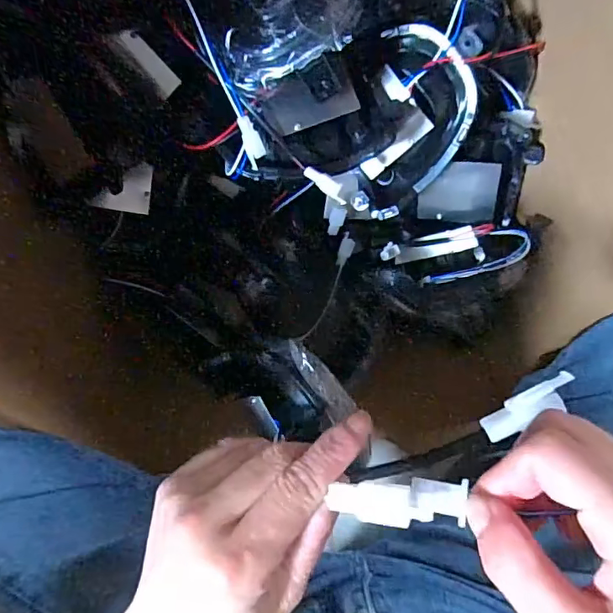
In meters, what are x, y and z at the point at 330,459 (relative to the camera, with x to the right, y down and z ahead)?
(0.009, 0.058, 0.191)

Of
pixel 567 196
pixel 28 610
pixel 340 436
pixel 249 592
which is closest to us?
pixel 249 592

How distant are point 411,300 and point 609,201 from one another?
19.5cm

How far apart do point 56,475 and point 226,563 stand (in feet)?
0.890

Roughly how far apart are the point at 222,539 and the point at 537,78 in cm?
44.1

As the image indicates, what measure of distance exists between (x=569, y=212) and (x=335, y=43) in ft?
0.743

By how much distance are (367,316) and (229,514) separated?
1.116 feet

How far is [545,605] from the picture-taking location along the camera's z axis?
0.148m

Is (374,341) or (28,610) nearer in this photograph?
(28,610)

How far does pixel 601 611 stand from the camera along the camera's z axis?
14.4cm

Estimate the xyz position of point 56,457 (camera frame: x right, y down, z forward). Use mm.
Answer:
(-195, 118, 394)

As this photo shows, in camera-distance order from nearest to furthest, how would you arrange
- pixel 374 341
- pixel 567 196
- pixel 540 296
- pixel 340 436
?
pixel 340 436
pixel 567 196
pixel 540 296
pixel 374 341

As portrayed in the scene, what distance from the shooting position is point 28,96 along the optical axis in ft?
1.327

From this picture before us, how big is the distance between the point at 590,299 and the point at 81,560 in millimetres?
419

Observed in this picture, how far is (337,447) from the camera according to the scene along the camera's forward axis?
7.61 inches

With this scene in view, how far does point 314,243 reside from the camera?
510mm

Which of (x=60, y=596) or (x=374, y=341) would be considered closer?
(x=60, y=596)

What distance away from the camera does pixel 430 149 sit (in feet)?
1.487

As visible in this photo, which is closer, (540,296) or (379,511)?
(379,511)

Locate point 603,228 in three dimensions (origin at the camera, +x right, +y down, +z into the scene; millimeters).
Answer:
(212, -55, 360)

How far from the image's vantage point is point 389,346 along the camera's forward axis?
0.502 meters

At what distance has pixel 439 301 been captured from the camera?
1.625 ft

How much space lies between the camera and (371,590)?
0.330 metres
